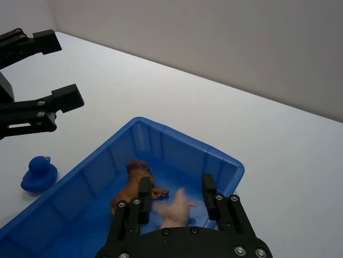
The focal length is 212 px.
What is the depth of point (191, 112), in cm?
43.9
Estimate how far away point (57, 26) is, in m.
0.80
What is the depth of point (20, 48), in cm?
18.6
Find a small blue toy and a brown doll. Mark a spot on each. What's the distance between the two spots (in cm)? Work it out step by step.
Small blue toy: at (39, 173), depth ~ 30.6 cm
Brown doll: at (134, 185), depth ~ 28.3 cm
Difference across the image ~ 14.4 cm
Depth difference = 30.6 - 28.3 = 2.3 cm
Straight-line distance = sqrt(difference across the image**2 + depth difference**2) = sqrt(14.4**2 + 2.3**2) = 14.6 cm
